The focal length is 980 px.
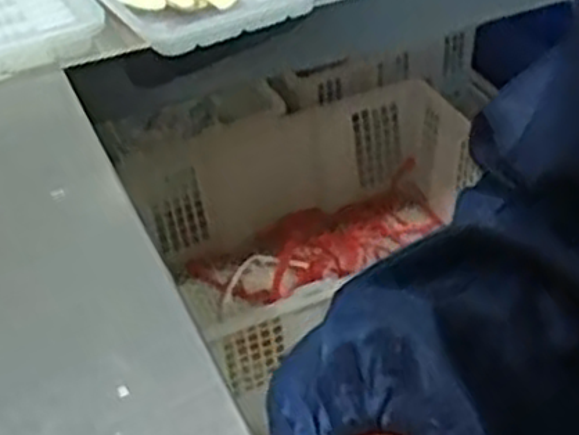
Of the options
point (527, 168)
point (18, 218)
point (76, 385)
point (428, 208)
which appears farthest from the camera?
point (428, 208)

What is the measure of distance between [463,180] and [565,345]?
1030mm

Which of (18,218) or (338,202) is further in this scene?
(338,202)

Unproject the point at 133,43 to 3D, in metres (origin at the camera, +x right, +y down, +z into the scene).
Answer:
(-0.098, -0.110, 0.628)

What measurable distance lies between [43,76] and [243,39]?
12.9 cm

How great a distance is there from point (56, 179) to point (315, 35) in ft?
0.818

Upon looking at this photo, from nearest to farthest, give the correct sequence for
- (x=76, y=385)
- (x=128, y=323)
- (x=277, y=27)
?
(x=76, y=385)
(x=128, y=323)
(x=277, y=27)

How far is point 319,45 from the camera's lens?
0.707 meters

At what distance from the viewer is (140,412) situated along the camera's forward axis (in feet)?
1.259

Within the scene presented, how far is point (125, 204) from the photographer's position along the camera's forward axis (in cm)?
49.9

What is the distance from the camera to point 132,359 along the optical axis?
411 millimetres

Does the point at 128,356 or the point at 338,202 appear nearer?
the point at 128,356

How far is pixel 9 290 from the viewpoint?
462 mm

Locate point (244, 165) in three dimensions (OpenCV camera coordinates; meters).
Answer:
(-0.062, -0.072, 1.366)

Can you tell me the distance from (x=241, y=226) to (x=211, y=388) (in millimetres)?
988

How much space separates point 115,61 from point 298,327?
53.5 centimetres

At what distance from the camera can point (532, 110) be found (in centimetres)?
32.1

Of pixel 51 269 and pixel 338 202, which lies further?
pixel 338 202

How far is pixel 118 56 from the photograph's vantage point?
630mm

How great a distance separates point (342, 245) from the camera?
133.5 centimetres

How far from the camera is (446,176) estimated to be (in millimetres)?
1337

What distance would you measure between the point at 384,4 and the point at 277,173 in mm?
685

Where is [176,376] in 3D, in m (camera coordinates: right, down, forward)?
(-0.046, 0.065, 0.400)
